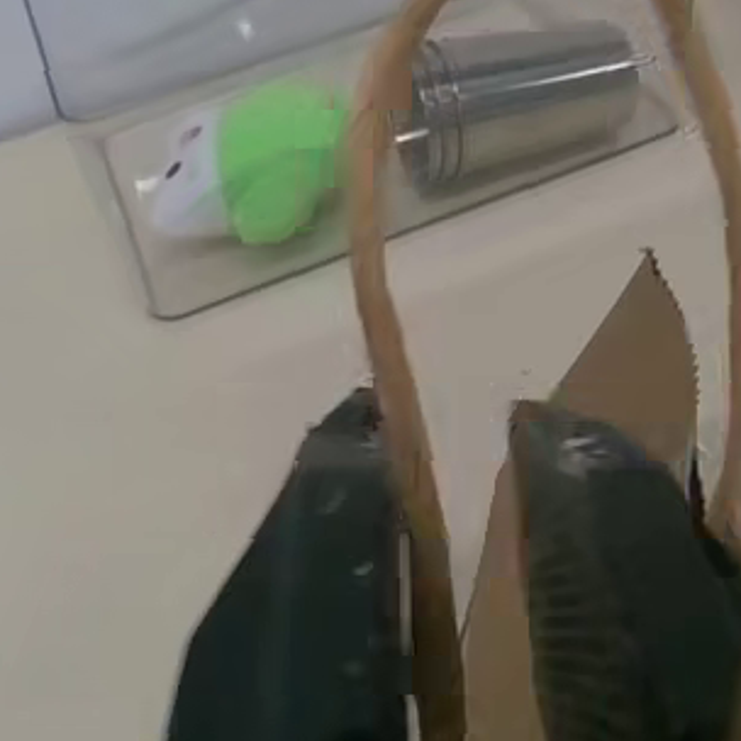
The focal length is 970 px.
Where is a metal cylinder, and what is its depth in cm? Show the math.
Position in the image: (510, 98)
Opposite edges: (498, 34), (531, 154)
Size in the image = sqrt((531 - 498)^2 + (154 - 34)^2) = 124 px
Actual size ≈ 4.9 cm
Depth = focal length * actual size / size in the image = 970 * 4.9 / 124 = 38.3 cm
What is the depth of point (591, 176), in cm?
39.3
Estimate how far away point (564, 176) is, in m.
0.40
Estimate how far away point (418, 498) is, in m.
0.08
